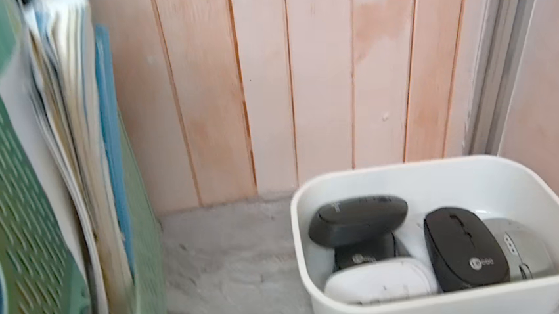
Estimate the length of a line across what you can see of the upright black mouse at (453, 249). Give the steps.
Actual span ~ 6.0 cm
Opposite edges: (430, 256), (495, 239)
Span in the image = sqrt((495 - 430)**2 + (256 - 239)**2) = 67 px
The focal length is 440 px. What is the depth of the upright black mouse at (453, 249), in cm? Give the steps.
Distance = focal length * actual span / span in the image = 440 * 6.0 / 67 = 39.4 cm
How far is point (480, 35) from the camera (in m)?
0.507
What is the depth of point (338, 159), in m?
0.540
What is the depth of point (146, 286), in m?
0.338
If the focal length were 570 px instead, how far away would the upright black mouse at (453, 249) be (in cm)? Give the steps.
Distance = focal length * actual span / span in the image = 570 * 6.0 / 67 = 51.0 cm
